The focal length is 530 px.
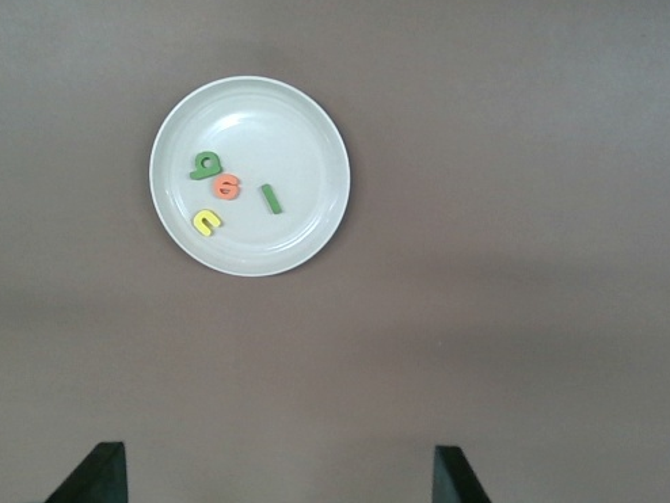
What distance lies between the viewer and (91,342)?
58.0 centimetres

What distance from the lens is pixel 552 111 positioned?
543 millimetres

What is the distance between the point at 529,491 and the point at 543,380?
15.0 cm

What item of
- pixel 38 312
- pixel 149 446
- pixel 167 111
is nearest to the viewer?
pixel 167 111

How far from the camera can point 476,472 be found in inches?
24.91

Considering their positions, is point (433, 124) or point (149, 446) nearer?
point (433, 124)

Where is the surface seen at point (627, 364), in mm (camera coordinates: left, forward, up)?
(-338, 610, -130)

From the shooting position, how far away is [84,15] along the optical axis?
50.2cm

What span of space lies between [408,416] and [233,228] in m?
0.299

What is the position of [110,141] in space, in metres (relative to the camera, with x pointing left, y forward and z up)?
(0.229, 0.531, 0.112)

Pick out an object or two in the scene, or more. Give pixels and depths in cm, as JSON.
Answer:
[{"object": "beige plate", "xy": [296, 111], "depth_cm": 52.3}]

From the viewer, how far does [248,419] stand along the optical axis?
1.997 feet

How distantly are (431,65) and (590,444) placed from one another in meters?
0.478

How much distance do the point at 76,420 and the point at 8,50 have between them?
40.8 cm

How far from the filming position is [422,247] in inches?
22.42

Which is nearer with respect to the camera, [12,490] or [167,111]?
[167,111]

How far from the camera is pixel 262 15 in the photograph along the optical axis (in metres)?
0.509

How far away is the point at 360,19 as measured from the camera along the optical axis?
515 mm
